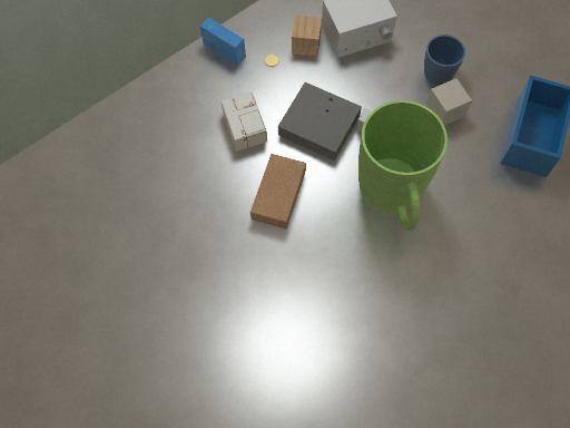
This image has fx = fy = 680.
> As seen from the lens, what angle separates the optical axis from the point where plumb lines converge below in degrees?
24
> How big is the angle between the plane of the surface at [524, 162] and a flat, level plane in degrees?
90
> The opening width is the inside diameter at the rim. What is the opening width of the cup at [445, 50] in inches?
2
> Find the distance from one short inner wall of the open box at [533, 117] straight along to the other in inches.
4
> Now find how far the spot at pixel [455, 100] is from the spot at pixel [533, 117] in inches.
5
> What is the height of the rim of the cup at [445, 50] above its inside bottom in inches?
2
